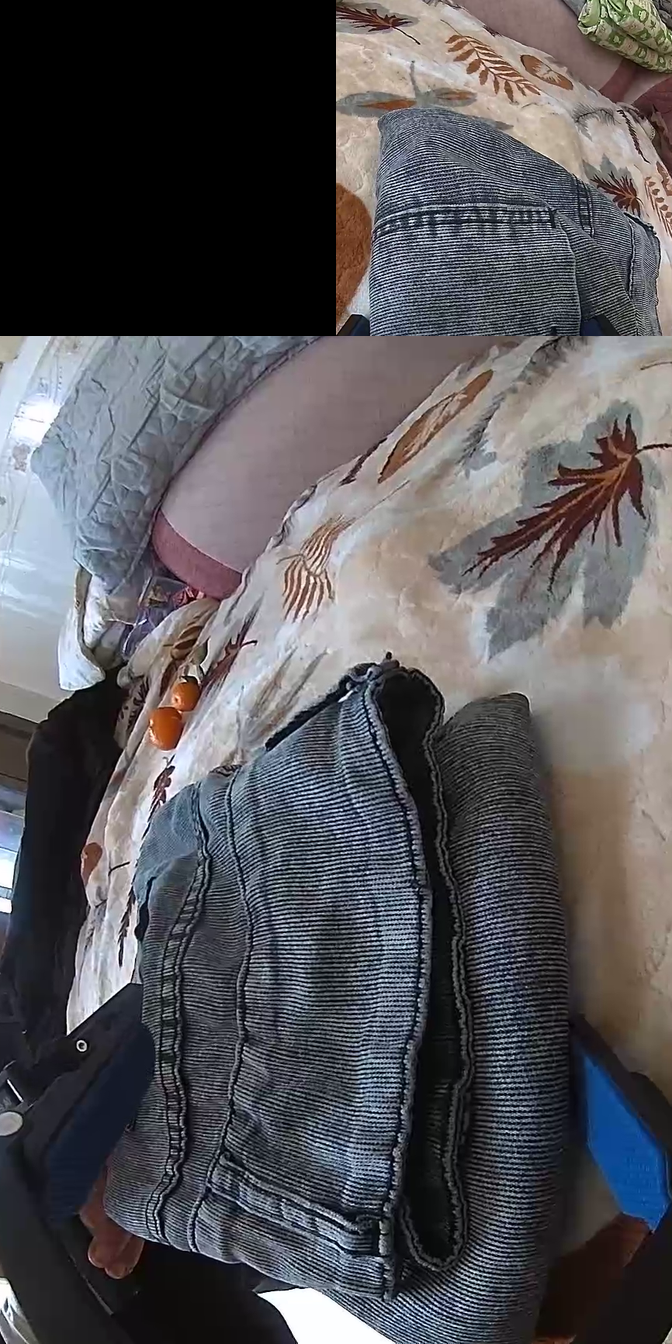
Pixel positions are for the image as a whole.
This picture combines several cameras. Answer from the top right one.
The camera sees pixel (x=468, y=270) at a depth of 10 centimeters.
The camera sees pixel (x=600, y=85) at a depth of 74 centimeters.
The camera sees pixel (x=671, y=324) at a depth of 25 centimeters.
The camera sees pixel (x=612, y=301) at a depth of 12 centimeters.
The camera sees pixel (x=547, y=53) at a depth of 65 centimeters.
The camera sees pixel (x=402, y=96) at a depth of 22 centimeters.
